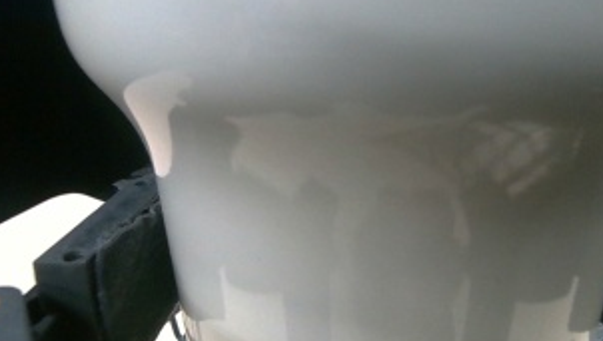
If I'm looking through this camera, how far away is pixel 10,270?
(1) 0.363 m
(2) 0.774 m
1
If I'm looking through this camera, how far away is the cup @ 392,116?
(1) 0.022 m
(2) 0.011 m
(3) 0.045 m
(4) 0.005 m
3
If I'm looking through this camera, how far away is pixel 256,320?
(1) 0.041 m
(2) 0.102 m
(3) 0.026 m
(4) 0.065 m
4
